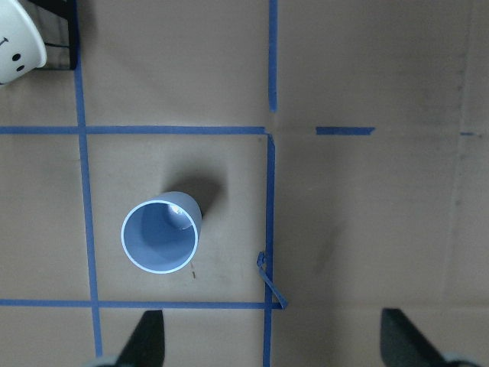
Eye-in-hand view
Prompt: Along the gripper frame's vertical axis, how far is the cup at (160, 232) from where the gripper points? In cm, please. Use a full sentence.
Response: For the arm to point straight at the cup at (160, 232), its up/down shift in gripper coordinates is 3.4 cm down.

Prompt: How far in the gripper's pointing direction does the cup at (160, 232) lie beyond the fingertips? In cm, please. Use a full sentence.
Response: Along where the gripper points, the separation between its tips and the cup at (160, 232) is 28.7 cm.

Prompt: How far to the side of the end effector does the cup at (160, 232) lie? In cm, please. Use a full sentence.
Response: The left-right offset of the cup at (160, 232) with respect to the end effector is 12.1 cm to the left.

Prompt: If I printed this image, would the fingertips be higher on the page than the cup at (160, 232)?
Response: No.

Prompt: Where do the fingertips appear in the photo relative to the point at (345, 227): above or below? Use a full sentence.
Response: In the photo, the fingertips are below the point at (345, 227).

